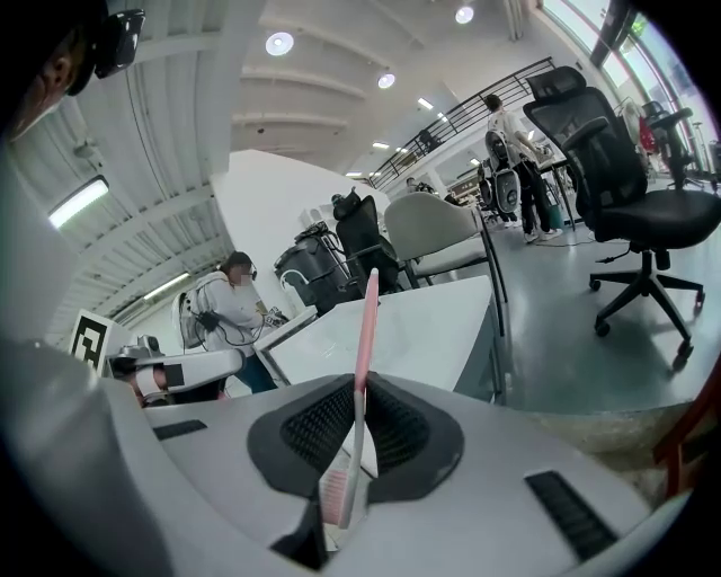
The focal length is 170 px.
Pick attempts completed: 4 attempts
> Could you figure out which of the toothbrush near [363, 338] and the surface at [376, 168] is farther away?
the surface at [376, 168]
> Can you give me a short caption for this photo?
A gripper holds a pink and white toothbrush in a bright, open workspace with chairs and people in the background.
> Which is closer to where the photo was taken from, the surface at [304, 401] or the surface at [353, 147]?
the surface at [304, 401]
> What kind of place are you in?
A large indoor workspace
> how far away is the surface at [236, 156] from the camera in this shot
6.1 feet
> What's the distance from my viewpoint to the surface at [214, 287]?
3.1 feet
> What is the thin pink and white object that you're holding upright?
A toothbrush
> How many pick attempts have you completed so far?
I have completed 4 attempts so far.
